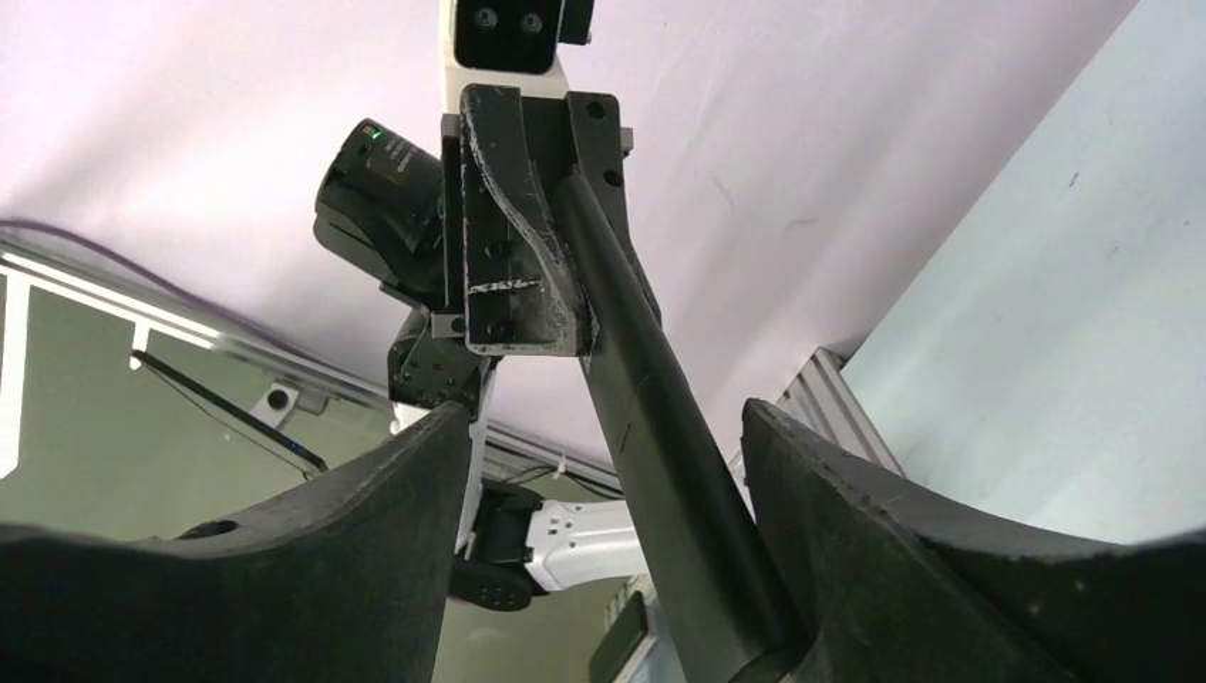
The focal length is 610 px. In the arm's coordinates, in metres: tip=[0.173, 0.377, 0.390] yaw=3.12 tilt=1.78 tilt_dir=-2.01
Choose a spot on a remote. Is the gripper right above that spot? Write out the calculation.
Remote: pixel (654, 426)
Spot straight below the gripper: (612, 417)
Offset right in the image: about 0.011 m
Offset up in the image: about -0.017 m
Image right, in the arm's axes = (cos(yaw), sin(yaw)) = (cos(3.12), sin(3.12)) = (-1.000, 0.022)
Image up, in the arm's axes = (-sin(yaw), cos(yaw)) = (-0.022, -1.000)
Move = offset right * image right + offset up * image up = 0.011 * (-1.000, 0.022) + (-0.017) * (-0.022, -1.000) = (-0.011, 0.017) m
Target = tip + move = (0.173, 0.377) + (-0.011, 0.017) = (0.162, 0.394) m
Distance to move = sqrt((-0.011)^2 + 0.017^2) = 0.02025 m
Lined up (within 0.02 m)? 0.02025 >= 0.02, so no
